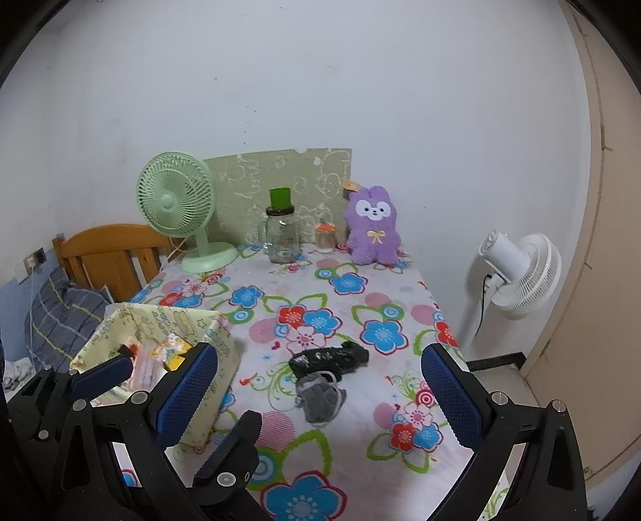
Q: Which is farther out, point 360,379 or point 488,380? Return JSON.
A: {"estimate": "point 488,380"}
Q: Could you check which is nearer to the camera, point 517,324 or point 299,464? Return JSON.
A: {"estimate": "point 299,464"}
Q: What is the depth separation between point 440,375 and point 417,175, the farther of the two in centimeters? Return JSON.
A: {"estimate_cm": 55.7}
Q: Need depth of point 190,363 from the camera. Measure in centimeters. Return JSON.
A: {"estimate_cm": 8.8}
